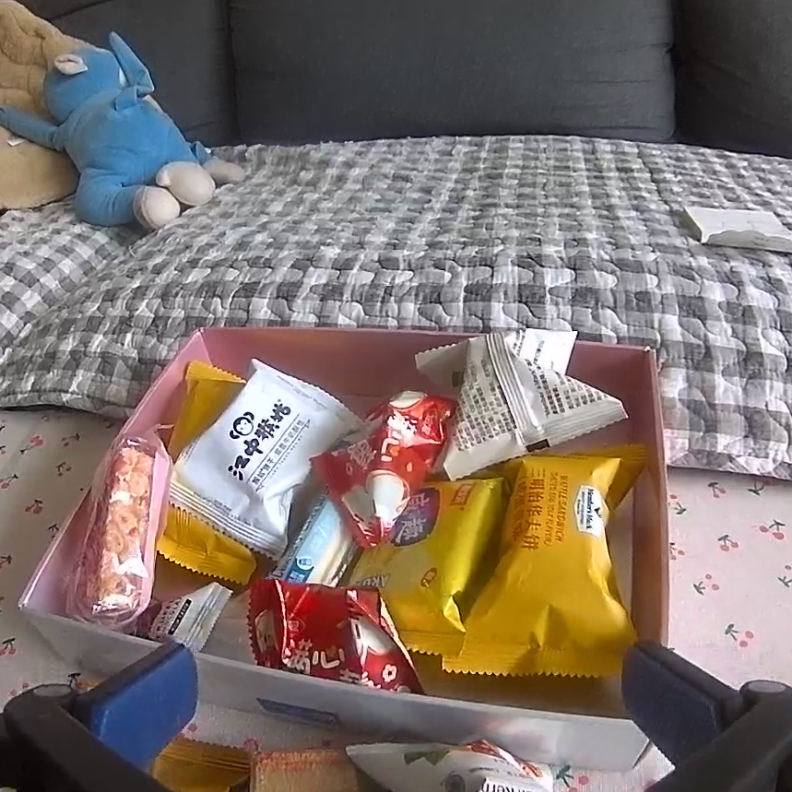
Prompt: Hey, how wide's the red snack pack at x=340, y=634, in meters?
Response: 0.032 m

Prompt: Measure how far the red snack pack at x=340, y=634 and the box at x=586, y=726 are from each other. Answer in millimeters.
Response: 87 mm

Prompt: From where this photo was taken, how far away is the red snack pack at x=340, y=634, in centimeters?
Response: 23.0 cm

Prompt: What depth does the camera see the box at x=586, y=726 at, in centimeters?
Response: 20.4 cm

